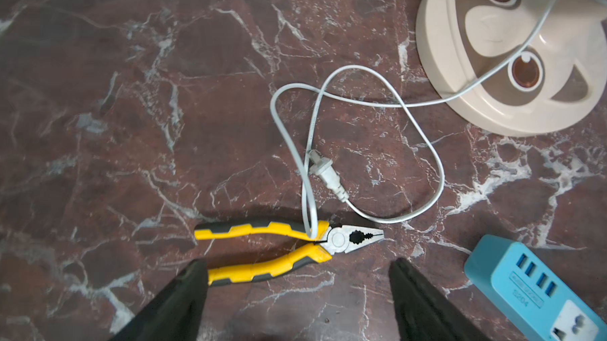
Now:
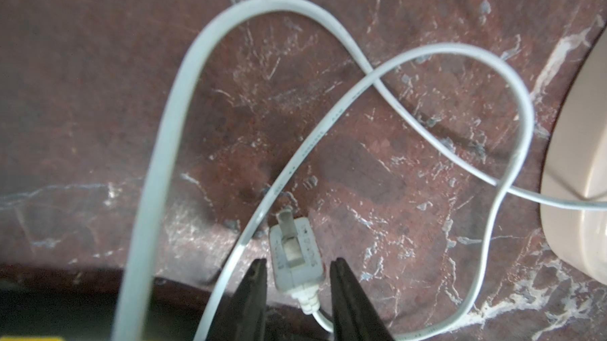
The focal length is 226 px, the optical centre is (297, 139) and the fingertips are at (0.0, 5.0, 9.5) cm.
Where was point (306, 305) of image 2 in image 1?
[339, 193]
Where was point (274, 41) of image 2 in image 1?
[287, 99]
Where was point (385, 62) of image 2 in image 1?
[322, 85]
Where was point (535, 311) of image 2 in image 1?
[527, 179]
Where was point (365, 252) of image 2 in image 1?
[366, 168]
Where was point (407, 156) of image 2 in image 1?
[359, 115]
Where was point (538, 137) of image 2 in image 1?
[423, 82]
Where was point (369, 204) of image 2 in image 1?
[354, 142]
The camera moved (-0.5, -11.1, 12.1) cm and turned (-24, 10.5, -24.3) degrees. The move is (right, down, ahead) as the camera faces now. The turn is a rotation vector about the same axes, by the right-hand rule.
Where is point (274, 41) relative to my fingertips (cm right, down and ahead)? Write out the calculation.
Match in image 1: (287, 99)
Lens distortion: small
With the camera's turn undone = (287, 99) rotated by (24, -10.5, 24.3) degrees = (284, -23)
Shift in y = -23 - 41 = -64 px
Pixels from centre = -23 - 139 = -162 px
Depth = (focal length * move down - pixels from centre * move ahead) / shift = (226 * (-11.1) - (-162) * 12.1) / (-64) = (-2508.6 - (-1960.2)) / (-64) = -548.4 / (-64) = 8.6 cm
Right of the camera ~ -0.9 cm
Down from the camera ~ -3.5 cm
Offset = (right, down, depth) - fingertips = (-0.9, -3.5, 8.6) - (0.0, 5.0, 9.5) = (-0.9, -8.5, -0.9) cm
If I closed now, would that point be between the fingertips? no
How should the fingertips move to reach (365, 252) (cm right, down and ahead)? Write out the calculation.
Match in image 1: (366, 168)
Lens distortion: small
With the camera's turn undone = (366, 168) rotated by (24, -10.5, 24.3) degrees = (326, 92)
Shift in y = 92 - 252 = -160 px
Pixels from centre = 92 - 139 = -47 px
Depth = (focal length * move down - pixels from centre * move ahead) / shift = (226 * (-11.1) - (-47) * 12.1) / (-160) = (-2508.6 - (-568.7)) / (-160) = -1939.9 / (-160) = 12.1 cm
Right of the camera ~ 3.6 cm
Down from the camera ~ 5.7 cm
Offset = (right, down, depth) - fingertips = (3.6, 5.7, 12.1) - (0.0, 5.0, 9.5) = (3.6, 0.7, 2.6) cm
If I closed now, would that point be between the fingertips? no
